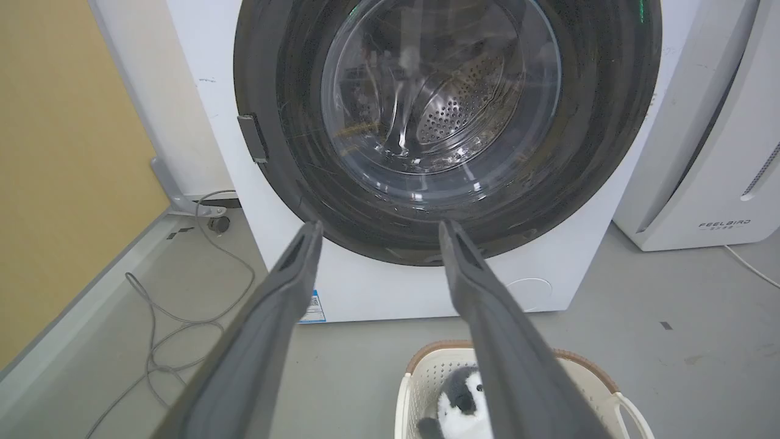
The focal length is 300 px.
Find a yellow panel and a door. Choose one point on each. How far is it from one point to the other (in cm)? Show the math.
Yellow panel: pixel (61, 153), depth: about 65.5 cm
Door: pixel (292, 164), depth: about 39.3 cm
Difference across the image: about 64.1 cm
Depth difference = 65.5 - 39.3 = 26.2 cm
Distance = sqrt(difference across the image^2 + depth difference^2) = sqrt(64.1^2 + 26.2^2) = 69.2 cm
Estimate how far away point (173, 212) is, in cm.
102.0
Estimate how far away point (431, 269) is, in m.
0.548
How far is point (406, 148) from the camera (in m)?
0.462
